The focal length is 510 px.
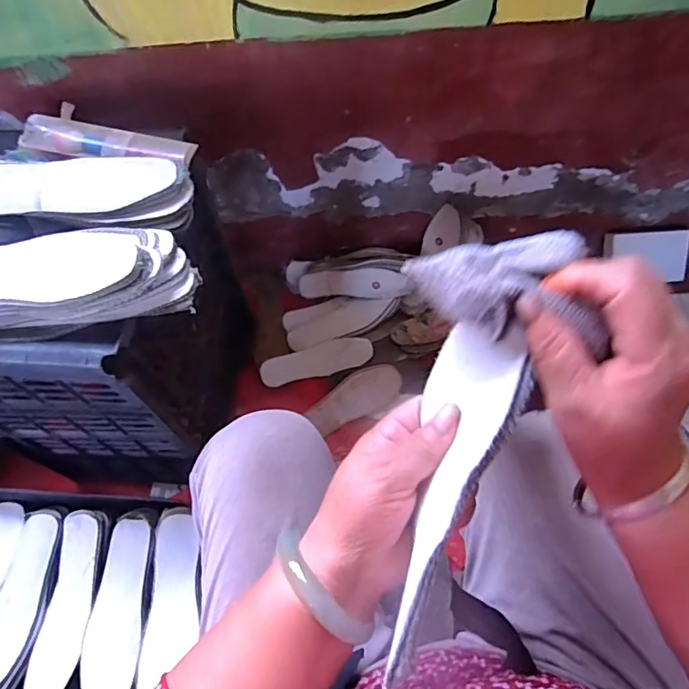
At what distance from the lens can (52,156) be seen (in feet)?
1.951

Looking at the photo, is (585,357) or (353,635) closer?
(585,357)

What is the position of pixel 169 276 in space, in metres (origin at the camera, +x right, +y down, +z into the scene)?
(-0.169, -0.065, 0.492)

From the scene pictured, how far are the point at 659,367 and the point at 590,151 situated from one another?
2.584ft

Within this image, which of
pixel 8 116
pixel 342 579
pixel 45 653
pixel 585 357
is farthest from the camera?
pixel 8 116

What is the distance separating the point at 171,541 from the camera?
0.676 meters

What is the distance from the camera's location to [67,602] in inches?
25.97

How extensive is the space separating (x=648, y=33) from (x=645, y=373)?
716mm

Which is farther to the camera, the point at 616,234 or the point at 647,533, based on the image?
the point at 616,234

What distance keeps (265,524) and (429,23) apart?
64.0cm

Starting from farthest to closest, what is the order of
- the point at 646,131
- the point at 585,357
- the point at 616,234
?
the point at 616,234 → the point at 646,131 → the point at 585,357

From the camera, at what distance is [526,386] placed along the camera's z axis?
0.831 feet

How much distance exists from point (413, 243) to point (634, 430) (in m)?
0.828

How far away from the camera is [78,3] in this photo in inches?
24.20

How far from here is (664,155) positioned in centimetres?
88.8

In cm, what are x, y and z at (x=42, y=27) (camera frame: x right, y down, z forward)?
(-37.7, -39.6, 64.1)

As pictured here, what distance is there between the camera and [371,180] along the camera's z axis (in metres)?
0.885

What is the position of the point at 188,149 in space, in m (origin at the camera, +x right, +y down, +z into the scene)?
(-0.179, -0.224, 0.588)

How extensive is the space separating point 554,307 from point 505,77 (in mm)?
631

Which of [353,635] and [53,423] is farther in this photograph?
[53,423]

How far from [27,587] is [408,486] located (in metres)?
0.683

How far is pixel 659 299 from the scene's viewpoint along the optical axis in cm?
21.8

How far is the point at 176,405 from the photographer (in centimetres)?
68.1
